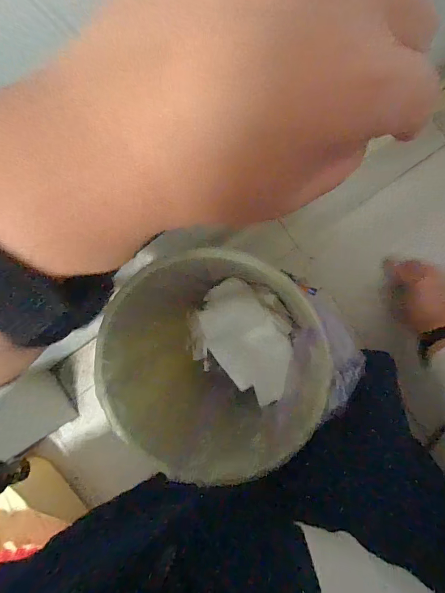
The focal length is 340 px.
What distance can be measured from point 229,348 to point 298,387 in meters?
0.12

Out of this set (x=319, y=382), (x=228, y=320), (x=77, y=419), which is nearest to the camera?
(x=319, y=382)

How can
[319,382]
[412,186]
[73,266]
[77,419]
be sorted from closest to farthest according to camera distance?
[73,266] < [319,382] < [412,186] < [77,419]

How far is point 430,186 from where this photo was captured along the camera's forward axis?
1.653 feet

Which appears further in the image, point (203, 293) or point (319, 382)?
point (203, 293)

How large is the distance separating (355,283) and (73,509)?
0.64 metres

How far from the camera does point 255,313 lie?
0.42 m

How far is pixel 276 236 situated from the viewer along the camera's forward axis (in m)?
0.56

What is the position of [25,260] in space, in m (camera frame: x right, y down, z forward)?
(-0.050, -0.009, 0.091)

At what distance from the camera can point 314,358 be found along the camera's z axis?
0.32m

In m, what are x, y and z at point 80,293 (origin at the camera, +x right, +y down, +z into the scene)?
(-0.050, -0.001, 0.127)

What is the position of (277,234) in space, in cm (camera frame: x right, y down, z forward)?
(9.3, -10.3, 56.0)

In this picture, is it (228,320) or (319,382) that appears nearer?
(319,382)

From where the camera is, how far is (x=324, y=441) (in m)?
0.32

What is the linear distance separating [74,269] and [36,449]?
2.151 ft

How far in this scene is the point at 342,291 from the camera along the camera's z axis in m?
0.55

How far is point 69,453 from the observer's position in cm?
65.5

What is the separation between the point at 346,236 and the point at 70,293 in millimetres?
494

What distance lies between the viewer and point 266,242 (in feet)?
1.85

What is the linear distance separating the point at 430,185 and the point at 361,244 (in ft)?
0.45

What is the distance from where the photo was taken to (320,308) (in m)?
0.56

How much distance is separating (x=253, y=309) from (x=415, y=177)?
342mm

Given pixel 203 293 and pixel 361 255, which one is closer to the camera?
pixel 203 293
